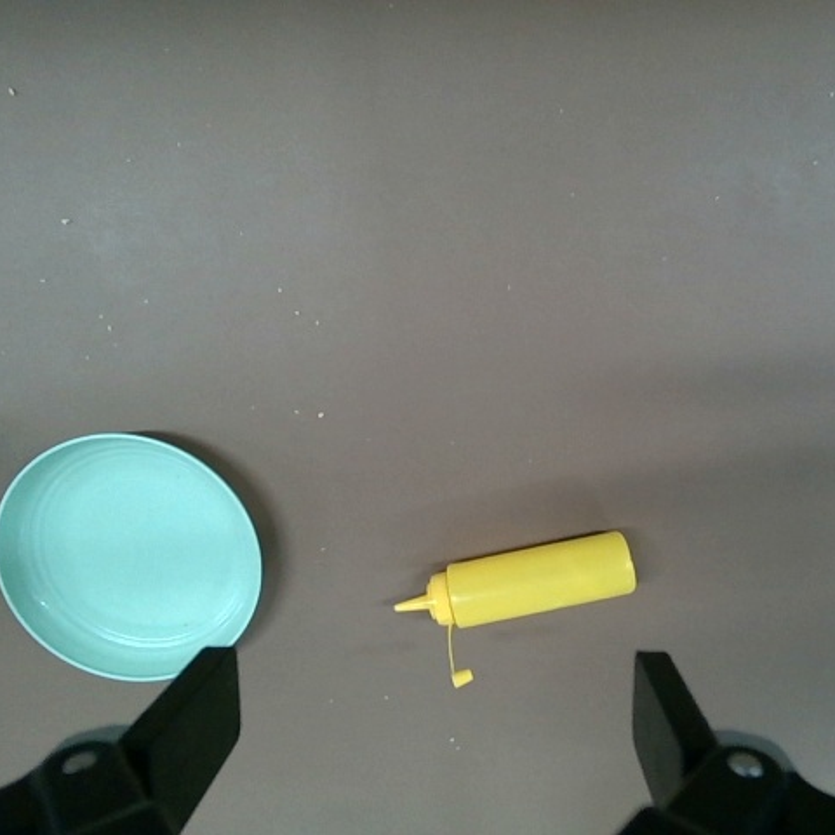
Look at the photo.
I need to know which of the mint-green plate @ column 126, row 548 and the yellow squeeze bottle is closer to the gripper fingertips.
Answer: the yellow squeeze bottle
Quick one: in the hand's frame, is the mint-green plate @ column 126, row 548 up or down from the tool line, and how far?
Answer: down: 8.1 cm
